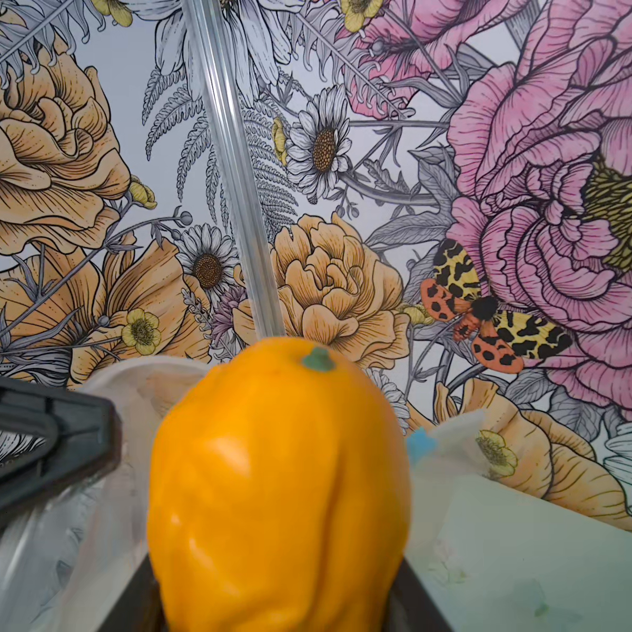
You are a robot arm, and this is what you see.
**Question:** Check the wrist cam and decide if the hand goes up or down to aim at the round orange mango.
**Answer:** up

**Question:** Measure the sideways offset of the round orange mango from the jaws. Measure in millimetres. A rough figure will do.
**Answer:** left by 7 mm

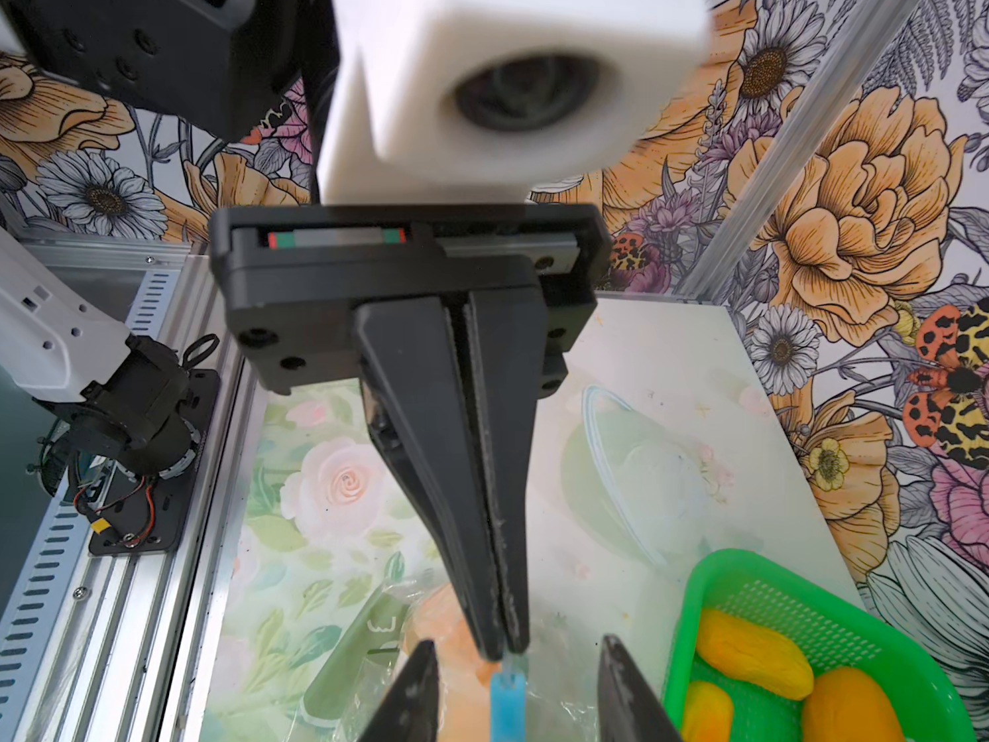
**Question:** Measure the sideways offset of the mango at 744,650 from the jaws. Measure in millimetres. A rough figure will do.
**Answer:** right by 217 mm

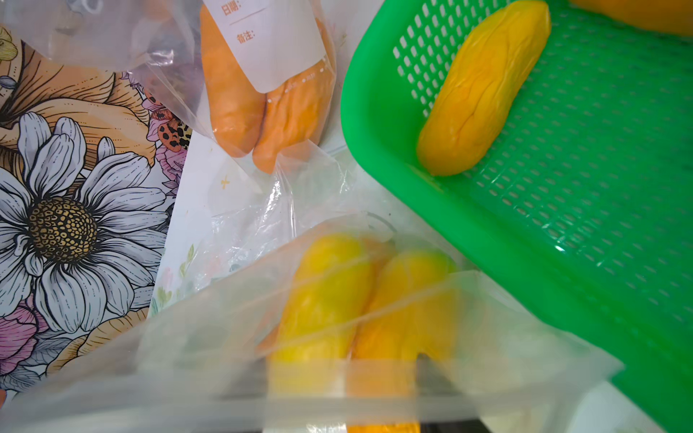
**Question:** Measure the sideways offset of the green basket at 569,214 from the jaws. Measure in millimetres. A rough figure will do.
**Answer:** right by 158 mm

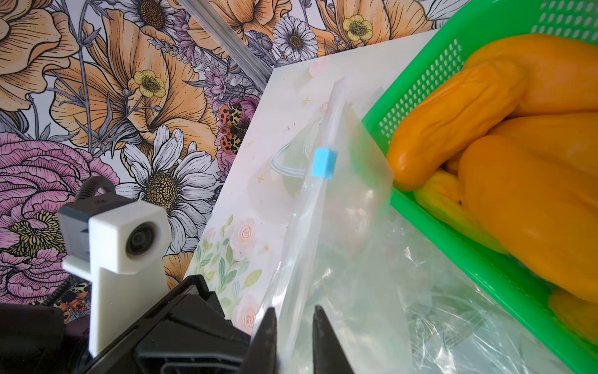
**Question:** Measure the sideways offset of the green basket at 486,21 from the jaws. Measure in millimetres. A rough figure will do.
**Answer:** right by 236 mm

